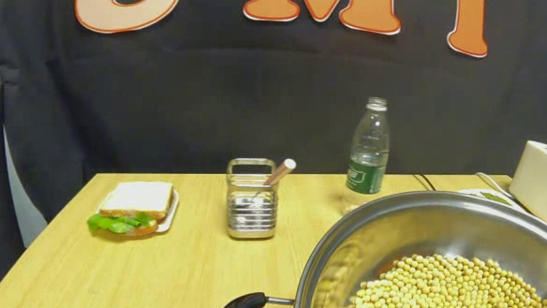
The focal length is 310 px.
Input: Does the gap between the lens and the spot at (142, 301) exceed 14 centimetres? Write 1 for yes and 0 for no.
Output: 1
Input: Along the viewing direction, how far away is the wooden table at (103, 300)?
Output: approximately 28.4 centimetres
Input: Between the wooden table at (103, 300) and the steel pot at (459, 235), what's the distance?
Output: approximately 40.9 centimetres
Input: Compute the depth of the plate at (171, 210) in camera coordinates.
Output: approximately 48.4 centimetres
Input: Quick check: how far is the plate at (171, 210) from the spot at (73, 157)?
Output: approximately 47.4 centimetres
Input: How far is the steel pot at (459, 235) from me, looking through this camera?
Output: approximately 23.4 centimetres
